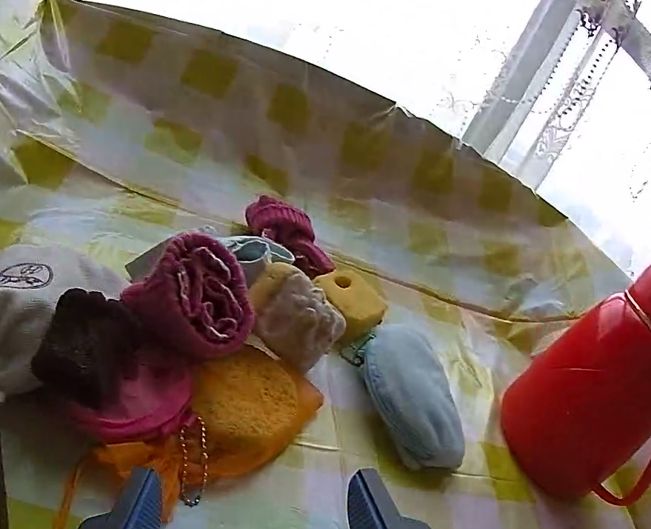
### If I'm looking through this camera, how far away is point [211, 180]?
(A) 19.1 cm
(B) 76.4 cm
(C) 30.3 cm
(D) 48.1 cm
D

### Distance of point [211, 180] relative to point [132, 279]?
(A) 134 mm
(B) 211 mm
B

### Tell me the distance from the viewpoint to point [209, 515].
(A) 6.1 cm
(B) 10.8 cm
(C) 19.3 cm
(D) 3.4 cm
C

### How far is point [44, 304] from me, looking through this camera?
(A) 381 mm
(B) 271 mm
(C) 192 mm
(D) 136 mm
C

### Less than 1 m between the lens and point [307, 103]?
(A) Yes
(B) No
A

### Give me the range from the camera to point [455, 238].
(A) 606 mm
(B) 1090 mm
A

